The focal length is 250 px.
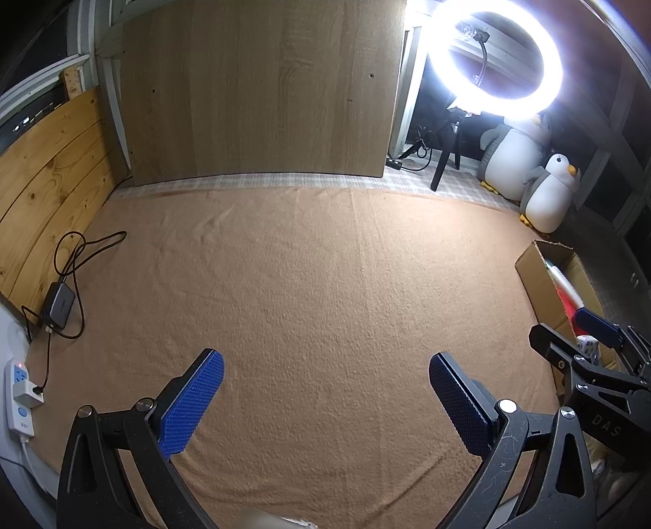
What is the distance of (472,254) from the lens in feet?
1.215

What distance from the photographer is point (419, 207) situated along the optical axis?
0.431 meters

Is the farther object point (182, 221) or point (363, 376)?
point (182, 221)

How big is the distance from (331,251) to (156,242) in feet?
0.915

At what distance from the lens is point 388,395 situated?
234 mm

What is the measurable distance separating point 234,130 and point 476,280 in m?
0.495

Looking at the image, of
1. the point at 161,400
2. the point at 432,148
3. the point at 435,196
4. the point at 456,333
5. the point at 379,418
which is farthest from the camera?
the point at 432,148

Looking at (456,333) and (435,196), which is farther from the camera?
(435,196)

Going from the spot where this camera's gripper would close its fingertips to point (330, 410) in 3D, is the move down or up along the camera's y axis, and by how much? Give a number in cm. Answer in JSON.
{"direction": "down", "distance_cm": 9.6}

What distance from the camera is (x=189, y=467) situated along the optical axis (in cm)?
16.6

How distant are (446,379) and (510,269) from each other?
397mm

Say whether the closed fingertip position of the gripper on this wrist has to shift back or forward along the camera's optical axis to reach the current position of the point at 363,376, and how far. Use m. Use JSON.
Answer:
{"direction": "forward", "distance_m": 0.116}

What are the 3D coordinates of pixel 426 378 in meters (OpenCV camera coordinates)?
(0.111, 0.112, 0.247)

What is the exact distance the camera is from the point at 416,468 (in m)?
0.186

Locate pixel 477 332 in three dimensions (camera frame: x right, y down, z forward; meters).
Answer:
(0.201, 0.073, 0.285)

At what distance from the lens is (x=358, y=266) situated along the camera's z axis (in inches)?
13.11

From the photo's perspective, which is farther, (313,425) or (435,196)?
(435,196)

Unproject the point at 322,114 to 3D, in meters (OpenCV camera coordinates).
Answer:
(-0.007, -0.296, 0.387)

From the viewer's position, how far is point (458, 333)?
0.929 feet

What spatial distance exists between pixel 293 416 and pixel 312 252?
21.1 cm

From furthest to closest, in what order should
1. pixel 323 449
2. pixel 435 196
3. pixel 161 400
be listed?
pixel 435 196 → pixel 323 449 → pixel 161 400

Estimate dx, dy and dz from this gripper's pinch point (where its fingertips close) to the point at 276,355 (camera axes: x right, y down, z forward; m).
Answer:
(-0.052, 0.048, 0.121)

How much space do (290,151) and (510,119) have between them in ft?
1.789

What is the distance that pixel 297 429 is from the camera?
208mm

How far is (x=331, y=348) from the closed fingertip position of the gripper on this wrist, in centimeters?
13.9

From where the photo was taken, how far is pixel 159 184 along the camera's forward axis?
16.82 inches

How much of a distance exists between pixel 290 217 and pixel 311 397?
0.266m
